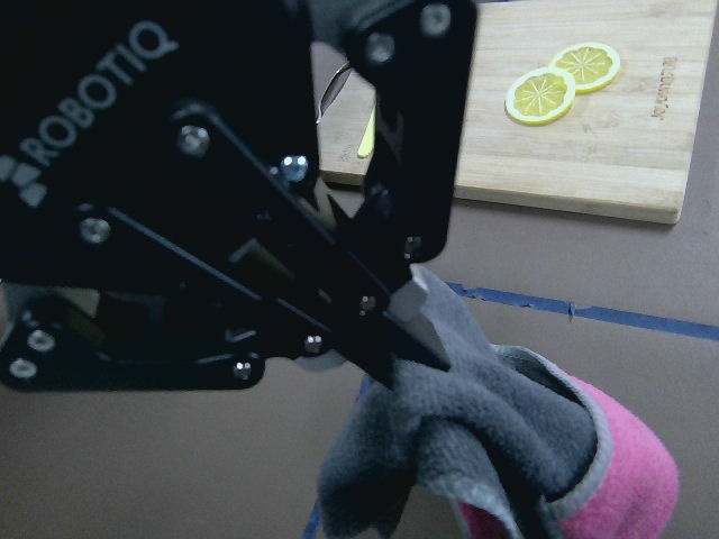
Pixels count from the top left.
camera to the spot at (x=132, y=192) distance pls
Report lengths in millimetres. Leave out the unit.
92
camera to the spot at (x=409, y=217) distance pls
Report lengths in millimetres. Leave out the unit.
120
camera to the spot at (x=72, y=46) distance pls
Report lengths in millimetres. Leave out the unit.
75
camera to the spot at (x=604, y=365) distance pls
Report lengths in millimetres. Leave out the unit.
333
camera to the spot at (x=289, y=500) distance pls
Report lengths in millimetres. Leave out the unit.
354
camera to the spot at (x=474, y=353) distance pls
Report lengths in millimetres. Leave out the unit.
179
